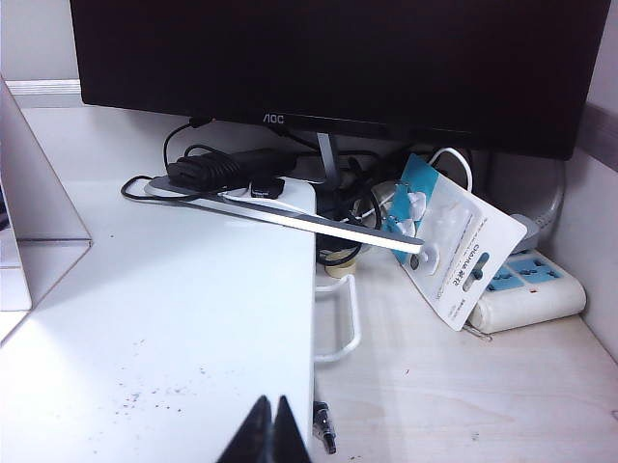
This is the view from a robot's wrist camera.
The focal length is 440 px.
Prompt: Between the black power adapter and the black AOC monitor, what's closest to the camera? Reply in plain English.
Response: Looking at the black power adapter and the black AOC monitor, what sits nearer the lens is the black AOC monitor.

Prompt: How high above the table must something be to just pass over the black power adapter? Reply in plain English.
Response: The top of the black power adapter is 95 millimeters above the table.

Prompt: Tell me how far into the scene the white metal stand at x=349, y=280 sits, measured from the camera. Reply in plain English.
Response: In this image, the depth of the white metal stand at x=349, y=280 is roughly 406 millimeters.

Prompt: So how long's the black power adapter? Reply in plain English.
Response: Taking its longest dimension, the black power adapter measures about 158 millimeters.

